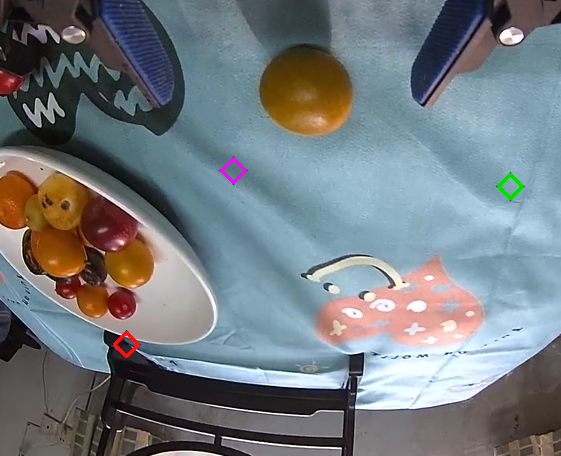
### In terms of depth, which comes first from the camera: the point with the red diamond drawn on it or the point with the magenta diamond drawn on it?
The closer one is the point with the magenta diamond drawn on it.

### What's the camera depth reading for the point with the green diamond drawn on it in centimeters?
The camera is 16.6 cm from the point with the green diamond drawn on it.

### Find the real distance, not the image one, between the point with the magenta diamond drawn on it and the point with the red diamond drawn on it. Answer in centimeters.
Roughly 40.8 cm in a straight line.

